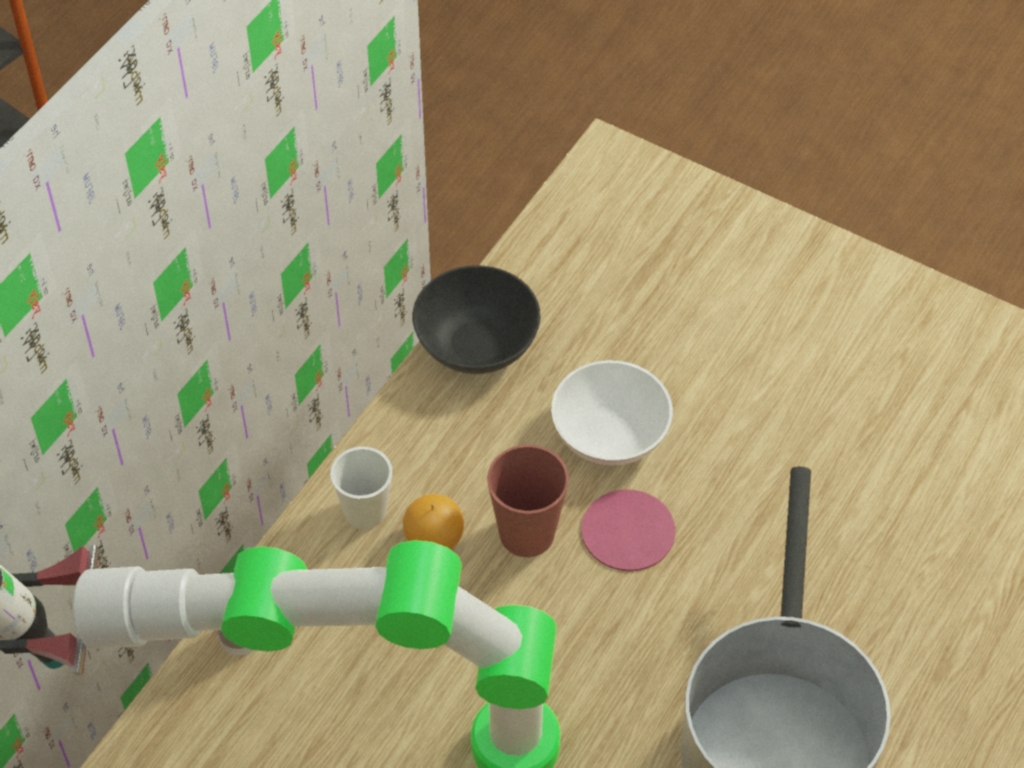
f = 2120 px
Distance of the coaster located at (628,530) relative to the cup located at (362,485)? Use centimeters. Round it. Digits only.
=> 30
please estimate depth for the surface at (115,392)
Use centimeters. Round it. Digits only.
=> 248
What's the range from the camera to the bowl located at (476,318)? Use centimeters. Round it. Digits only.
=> 249
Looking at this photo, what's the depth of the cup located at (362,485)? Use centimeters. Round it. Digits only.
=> 234
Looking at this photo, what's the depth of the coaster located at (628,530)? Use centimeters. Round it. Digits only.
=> 233
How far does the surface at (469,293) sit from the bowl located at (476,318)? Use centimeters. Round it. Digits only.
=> 3
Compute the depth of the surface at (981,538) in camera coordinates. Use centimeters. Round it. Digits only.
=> 233
